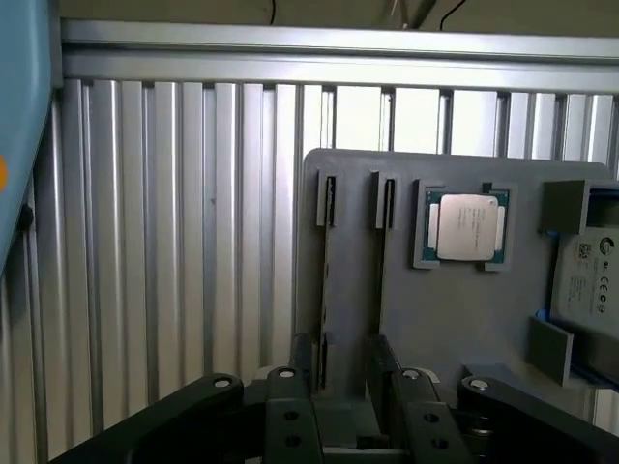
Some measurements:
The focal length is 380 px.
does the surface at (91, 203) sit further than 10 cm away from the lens Yes
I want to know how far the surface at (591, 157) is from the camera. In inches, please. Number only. 10.3
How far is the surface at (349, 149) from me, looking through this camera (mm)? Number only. 251
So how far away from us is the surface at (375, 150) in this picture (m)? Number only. 0.258
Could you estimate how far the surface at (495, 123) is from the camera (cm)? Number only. 26.0
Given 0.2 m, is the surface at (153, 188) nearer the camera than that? No
